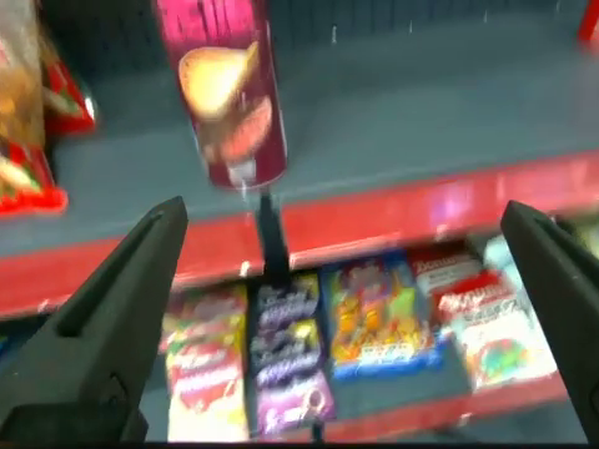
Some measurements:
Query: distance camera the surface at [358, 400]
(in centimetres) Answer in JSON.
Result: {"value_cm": 59.2}
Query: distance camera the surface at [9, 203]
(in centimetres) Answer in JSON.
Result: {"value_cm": 32.4}
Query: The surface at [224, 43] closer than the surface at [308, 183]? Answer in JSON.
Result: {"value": true}
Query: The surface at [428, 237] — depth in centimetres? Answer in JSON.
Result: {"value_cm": 30.0}
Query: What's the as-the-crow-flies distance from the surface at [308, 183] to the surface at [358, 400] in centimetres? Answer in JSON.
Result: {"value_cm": 41.6}
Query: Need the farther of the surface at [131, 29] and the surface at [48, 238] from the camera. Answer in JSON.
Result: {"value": "surface at [131, 29]"}
